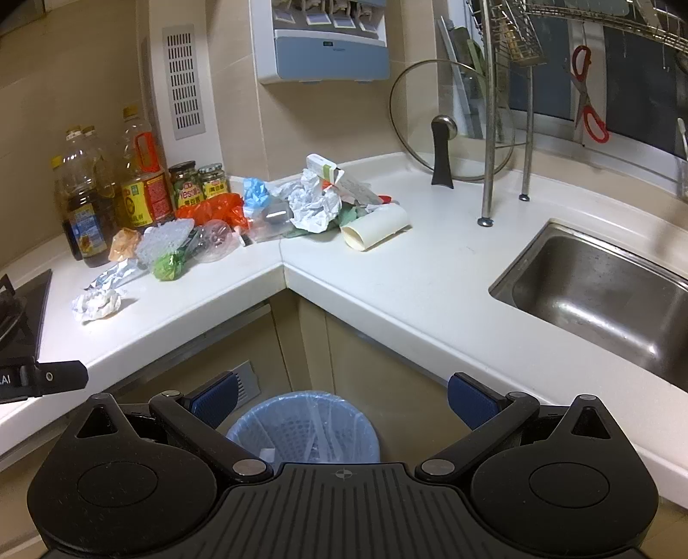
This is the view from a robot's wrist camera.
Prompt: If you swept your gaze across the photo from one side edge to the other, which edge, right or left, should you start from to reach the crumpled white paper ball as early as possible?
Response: left

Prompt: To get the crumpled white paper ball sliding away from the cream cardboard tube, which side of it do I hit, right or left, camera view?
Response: right

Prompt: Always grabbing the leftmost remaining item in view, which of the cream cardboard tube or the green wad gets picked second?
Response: the cream cardboard tube

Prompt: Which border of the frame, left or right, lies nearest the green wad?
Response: left

